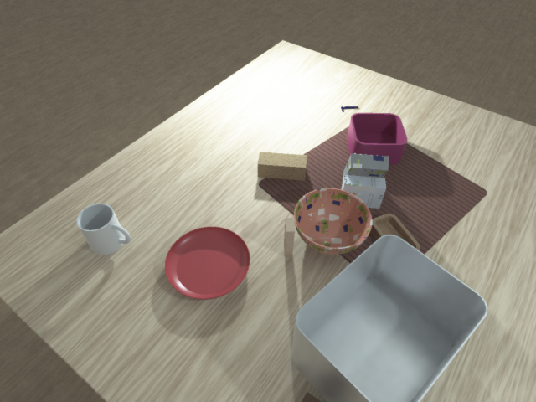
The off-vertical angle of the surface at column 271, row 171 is 0 deg.
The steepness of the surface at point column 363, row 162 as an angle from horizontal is 27 deg.
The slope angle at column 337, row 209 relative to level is 53 deg.
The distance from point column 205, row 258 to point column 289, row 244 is 8 inches.
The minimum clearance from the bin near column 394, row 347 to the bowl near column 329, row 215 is 2 inches.
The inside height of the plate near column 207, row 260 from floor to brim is 1 inch.
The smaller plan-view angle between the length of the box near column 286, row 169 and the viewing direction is 84 deg.
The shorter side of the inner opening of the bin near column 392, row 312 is 8 inches.
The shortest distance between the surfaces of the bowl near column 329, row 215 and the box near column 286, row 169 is 4 inches.
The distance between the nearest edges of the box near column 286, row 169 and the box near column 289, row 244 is 8 inches.
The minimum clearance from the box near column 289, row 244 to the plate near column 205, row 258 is 3 inches.
